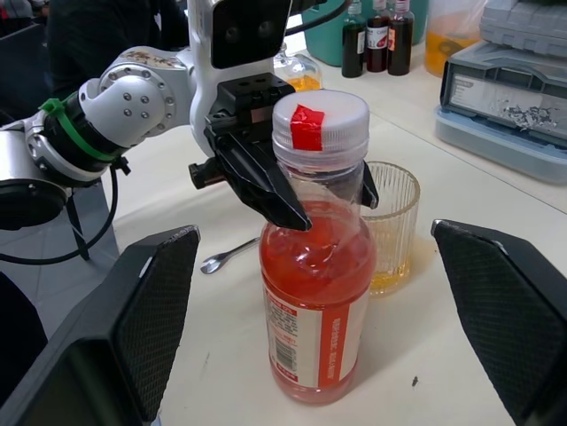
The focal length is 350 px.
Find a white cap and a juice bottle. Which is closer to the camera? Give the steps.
White cap: at (320, 133), depth ~ 12.2 cm
Juice bottle: at (317, 270), depth ~ 16.3 cm
Comparison: 12.2 < 16.3
Closer: white cap
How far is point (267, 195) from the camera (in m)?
0.158
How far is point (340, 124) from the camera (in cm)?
12.1
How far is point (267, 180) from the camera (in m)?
0.158
